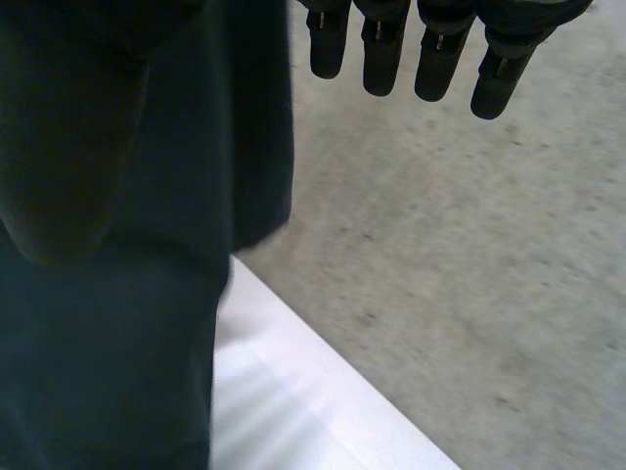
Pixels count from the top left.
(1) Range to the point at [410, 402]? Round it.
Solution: about 0.55 m
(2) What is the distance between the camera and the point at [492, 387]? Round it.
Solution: about 0.51 m
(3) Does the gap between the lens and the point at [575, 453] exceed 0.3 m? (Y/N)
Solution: Y
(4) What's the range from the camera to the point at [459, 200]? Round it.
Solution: about 0.54 m
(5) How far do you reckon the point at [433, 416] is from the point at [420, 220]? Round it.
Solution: about 0.28 m
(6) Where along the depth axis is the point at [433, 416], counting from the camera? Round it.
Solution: about 0.54 m
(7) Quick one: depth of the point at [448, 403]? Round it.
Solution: about 0.53 m
